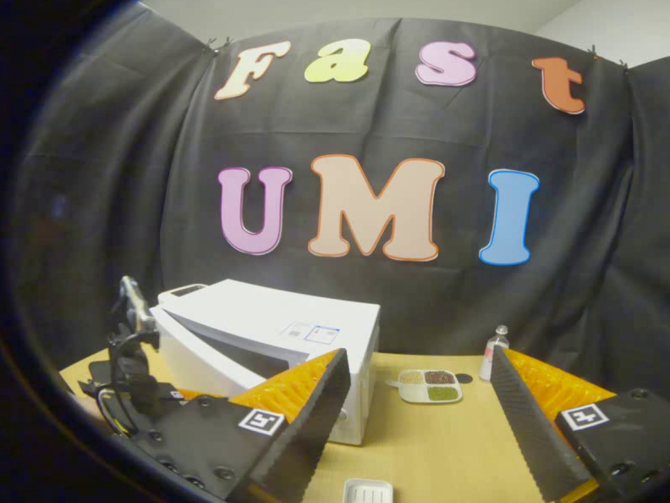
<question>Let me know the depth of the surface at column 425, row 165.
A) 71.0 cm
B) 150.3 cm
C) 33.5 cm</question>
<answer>A) 71.0 cm</answer>
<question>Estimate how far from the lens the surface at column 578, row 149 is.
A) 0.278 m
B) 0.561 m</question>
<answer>B) 0.561 m</answer>
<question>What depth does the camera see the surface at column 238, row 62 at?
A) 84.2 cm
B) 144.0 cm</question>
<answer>A) 84.2 cm</answer>
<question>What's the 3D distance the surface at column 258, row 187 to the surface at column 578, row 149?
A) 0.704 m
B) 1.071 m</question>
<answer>B) 1.071 m</answer>
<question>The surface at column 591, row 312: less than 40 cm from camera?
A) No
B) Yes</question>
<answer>A) No</answer>
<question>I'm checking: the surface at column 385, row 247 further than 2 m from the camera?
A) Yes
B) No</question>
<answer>B) No</answer>
